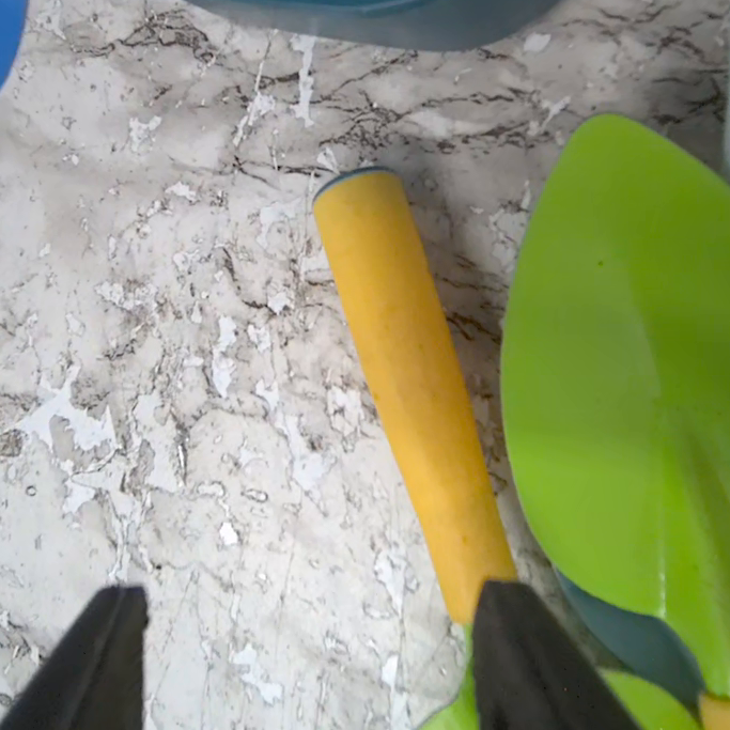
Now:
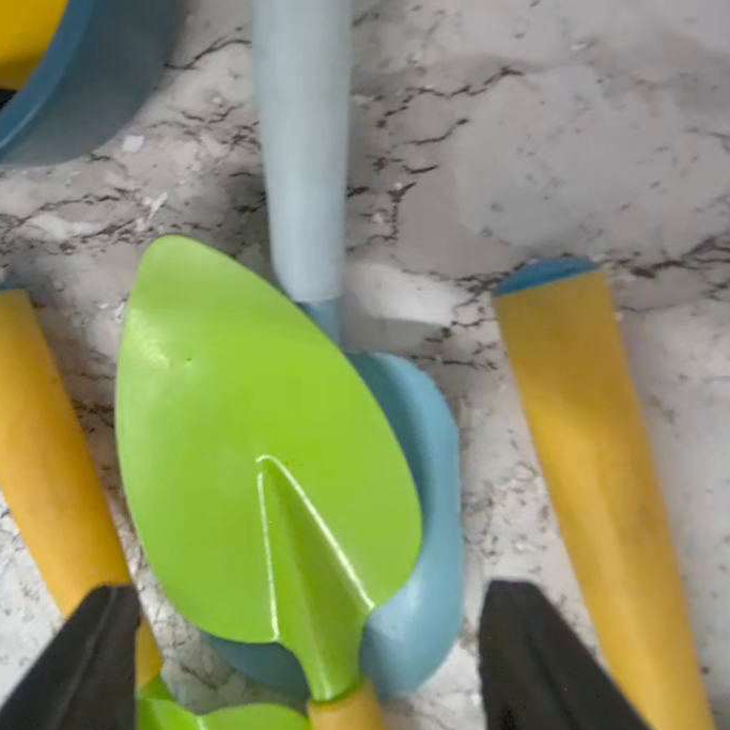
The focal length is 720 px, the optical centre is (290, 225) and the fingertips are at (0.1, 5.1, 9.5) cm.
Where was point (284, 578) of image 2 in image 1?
[683, 542]
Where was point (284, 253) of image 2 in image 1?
out of view
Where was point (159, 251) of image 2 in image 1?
[588, 135]
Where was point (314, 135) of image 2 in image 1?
out of view
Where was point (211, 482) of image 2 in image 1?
[605, 409]
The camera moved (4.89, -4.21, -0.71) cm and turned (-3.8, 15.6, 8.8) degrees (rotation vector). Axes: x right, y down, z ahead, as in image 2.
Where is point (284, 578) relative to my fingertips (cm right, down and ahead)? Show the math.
In image 1: (683, 542)
Lens distortion: small
Corrected for the turn = (683, 542) rotated by (3.8, -15.6, -8.8) degrees = (485, 416)
Parallax in x = 485 - 284 = 201 px
Pixels from centre = 485 - 290 = 195 px
Depth = (focal length * move right - pixels from centre * move ahead) / parallax = (720 * 4.89 - 195 * (-0.71)) / 201 = (3520.8 - (-138.45)) / 201 = 3659.25 / 201 = 18.2 cm
Right of the camera ~ -0.1 cm
Down from the camera ~ 8.3 cm
From the fingertips = (right, down, depth) - fingertips = (-0.1, 8.3, 18.2) - (0.1, 5.1, 9.5) = (-0.2, 3.2, 8.7) cm
Between the fingers? no
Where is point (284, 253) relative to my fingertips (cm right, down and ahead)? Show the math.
In image 1: out of view, so can't triangulate
Estimated depth ~ 17.4 cm
Right of the camera = (x - centre x) * depth / focal length = (284 - 290) * 17.4 / 720 = -0.1 cm
Down from the camera = (y - centre y) * depth / focal length = (253 - 225) * 17.4 / 720 = 0.7 cm
From the fingertips = (right, down, depth) - fingertips = (-0.1, 0.7, 17.4) - (0.1, 5.1, 9.5) = (-0.2, -4.4, 7.9) cm
Between the fingers? no
